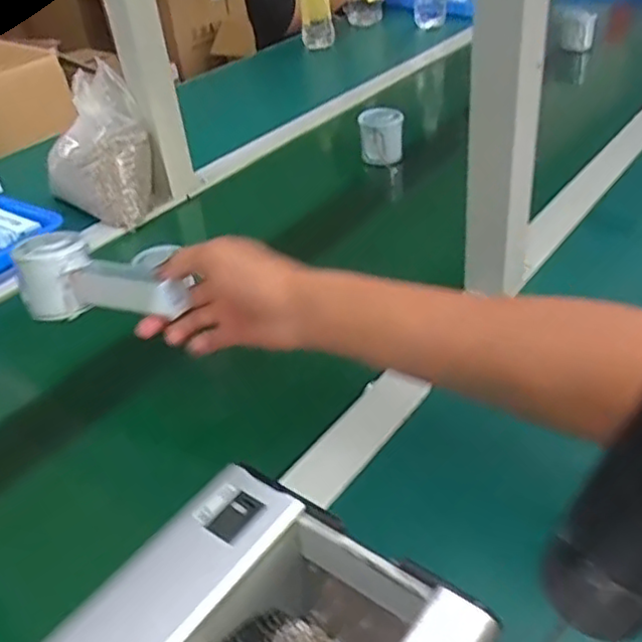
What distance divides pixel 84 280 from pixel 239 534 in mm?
342

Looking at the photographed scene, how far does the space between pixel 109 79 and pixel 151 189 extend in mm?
133

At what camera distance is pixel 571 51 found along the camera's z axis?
3.980 feet

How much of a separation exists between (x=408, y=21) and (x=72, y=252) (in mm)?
1227

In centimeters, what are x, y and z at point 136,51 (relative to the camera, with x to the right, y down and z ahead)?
(-20.4, -29.7, 74.1)

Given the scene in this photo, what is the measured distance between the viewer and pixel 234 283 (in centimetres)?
45.6

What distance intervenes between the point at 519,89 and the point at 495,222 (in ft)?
0.367

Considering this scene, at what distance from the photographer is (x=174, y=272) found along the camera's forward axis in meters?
0.480

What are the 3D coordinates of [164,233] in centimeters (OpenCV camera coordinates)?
(-19.5, -10.9, 83.9)

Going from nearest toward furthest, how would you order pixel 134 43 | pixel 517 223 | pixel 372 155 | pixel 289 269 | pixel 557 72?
pixel 289 269 < pixel 517 223 < pixel 134 43 < pixel 372 155 < pixel 557 72

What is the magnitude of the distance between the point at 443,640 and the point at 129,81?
71.4 cm

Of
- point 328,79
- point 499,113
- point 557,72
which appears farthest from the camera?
point 328,79

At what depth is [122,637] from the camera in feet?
0.755

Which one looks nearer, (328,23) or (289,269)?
(289,269)

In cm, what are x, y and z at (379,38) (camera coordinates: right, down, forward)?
(12.7, -61.0, 145.4)

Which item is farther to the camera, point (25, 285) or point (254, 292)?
point (25, 285)

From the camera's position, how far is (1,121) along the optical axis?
3.348 ft

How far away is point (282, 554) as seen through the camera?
27.2 centimetres

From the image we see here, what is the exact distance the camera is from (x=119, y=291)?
0.544 meters

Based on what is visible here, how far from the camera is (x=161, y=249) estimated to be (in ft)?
2.051

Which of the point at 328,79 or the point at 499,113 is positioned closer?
the point at 499,113

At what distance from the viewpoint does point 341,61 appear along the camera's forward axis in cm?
143.4

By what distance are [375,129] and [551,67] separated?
561mm
